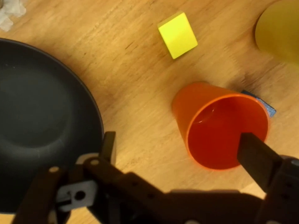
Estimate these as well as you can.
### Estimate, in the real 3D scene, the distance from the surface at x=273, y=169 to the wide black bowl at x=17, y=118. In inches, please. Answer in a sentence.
The distance of the surface at x=273, y=169 from the wide black bowl at x=17, y=118 is about 9.8 inches.

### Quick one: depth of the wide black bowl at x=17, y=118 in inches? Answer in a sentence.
Relative to the camera, the wide black bowl at x=17, y=118 sits at a depth of 9.8 inches.

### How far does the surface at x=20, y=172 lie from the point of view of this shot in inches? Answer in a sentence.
The surface at x=20, y=172 is at a depth of 10.0 inches.

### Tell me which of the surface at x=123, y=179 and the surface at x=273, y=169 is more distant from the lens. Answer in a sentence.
Of the surface at x=123, y=179 and the surface at x=273, y=169, the one farther from the camera is the surface at x=273, y=169.

